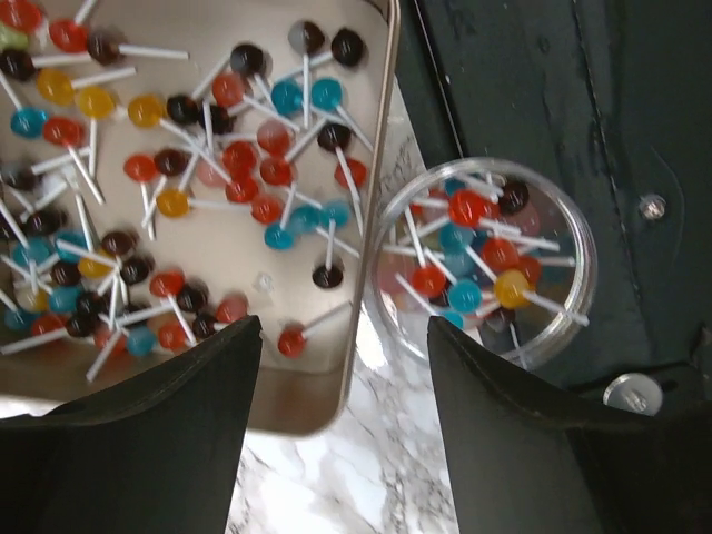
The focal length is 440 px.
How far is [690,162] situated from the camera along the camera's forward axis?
7.91 inches

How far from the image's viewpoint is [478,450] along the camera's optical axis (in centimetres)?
8.6

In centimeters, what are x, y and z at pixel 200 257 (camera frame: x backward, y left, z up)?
(-22.4, 8.2, 0.8)

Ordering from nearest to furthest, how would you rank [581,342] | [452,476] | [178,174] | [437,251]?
[452,476] < [437,251] < [178,174] < [581,342]

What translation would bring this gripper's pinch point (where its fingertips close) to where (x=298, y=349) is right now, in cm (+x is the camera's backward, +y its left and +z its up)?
(-8.1, 2.6, -2.2)

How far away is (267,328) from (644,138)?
20.6 cm

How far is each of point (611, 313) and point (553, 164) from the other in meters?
0.084

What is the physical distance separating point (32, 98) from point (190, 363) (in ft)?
0.614

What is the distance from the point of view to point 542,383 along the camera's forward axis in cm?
8.9

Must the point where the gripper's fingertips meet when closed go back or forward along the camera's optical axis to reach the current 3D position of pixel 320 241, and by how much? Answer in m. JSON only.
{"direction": "forward", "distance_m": 0.071}

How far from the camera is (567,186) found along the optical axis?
0.676ft

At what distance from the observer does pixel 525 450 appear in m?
0.062

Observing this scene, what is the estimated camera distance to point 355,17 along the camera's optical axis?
19.1 centimetres

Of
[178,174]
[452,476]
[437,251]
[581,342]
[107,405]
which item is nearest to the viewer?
[107,405]

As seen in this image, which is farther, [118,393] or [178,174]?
[178,174]

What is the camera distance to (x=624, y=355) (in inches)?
9.01

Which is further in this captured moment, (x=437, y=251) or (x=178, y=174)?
(x=178, y=174)

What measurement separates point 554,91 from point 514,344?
12.4 centimetres

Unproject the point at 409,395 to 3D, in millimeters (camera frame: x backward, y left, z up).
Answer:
(-243, -28, -69)

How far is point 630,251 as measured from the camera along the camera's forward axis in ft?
0.701

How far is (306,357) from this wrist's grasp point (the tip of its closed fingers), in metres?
0.095

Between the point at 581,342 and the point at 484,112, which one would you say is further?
the point at 581,342

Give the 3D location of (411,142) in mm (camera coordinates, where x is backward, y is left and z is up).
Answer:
(-205, -25, 61)

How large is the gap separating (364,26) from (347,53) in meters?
0.018

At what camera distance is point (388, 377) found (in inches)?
9.46

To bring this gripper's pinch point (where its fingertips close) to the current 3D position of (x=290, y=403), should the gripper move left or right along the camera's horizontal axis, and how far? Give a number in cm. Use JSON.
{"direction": "left", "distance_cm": 2.6}

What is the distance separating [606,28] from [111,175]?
0.239 m
